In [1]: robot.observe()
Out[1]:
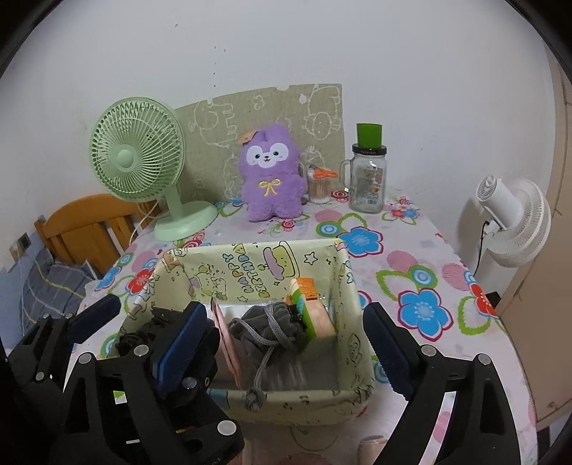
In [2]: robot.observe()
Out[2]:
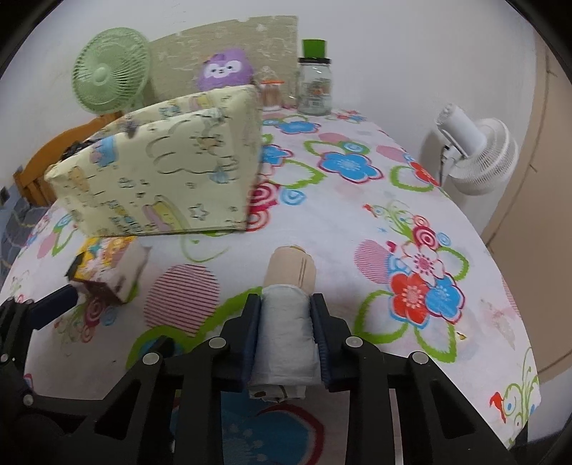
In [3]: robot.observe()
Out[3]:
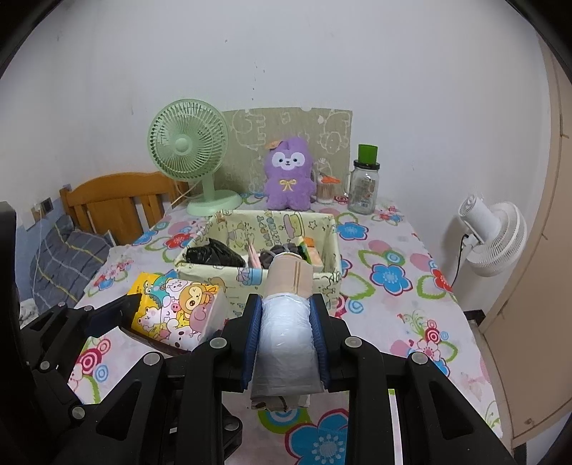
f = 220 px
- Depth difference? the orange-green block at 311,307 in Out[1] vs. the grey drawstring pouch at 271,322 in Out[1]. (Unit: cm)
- ~2.5 cm.
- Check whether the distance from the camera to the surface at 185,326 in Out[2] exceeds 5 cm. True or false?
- True.
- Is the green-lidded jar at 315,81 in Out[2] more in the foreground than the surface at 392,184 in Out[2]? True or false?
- False.
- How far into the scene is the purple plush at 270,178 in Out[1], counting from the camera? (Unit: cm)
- ~43.1 cm.
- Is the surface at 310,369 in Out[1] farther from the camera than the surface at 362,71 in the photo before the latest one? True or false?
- False.
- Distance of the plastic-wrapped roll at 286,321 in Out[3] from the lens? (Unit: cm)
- ~10.1 cm.
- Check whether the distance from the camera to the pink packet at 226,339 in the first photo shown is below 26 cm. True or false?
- True.
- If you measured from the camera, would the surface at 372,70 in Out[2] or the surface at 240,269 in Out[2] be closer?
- The surface at 240,269 in Out[2].
